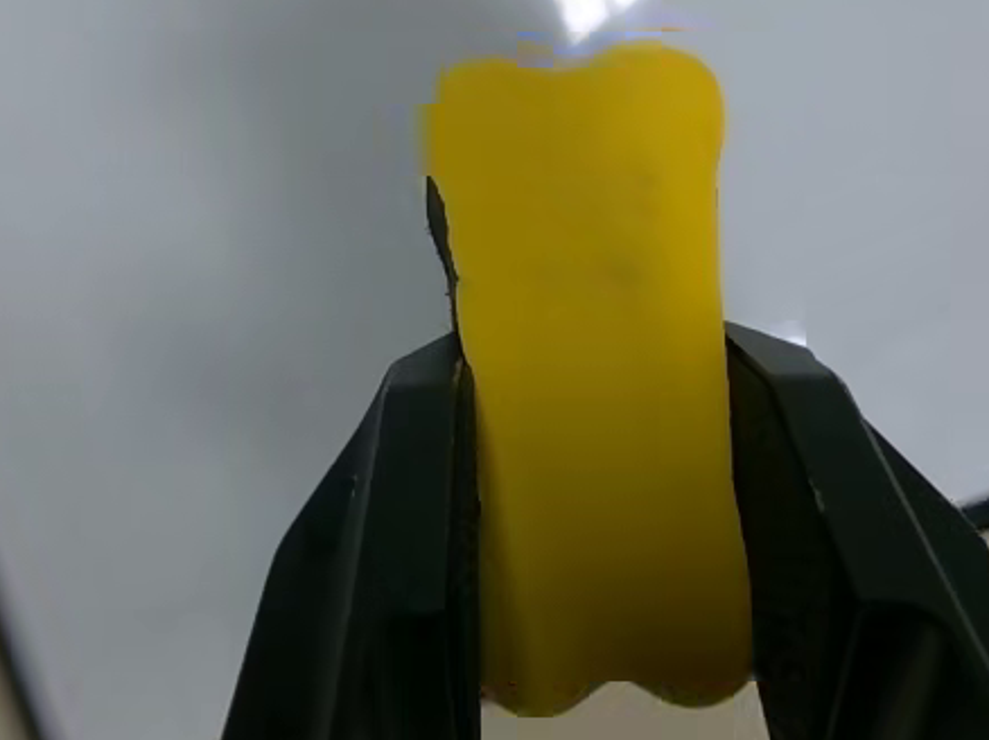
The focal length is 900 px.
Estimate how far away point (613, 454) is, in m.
0.08
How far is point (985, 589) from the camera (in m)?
0.06
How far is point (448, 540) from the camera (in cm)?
6.4
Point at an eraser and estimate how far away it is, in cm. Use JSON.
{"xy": [583, 463], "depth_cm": 7.9}
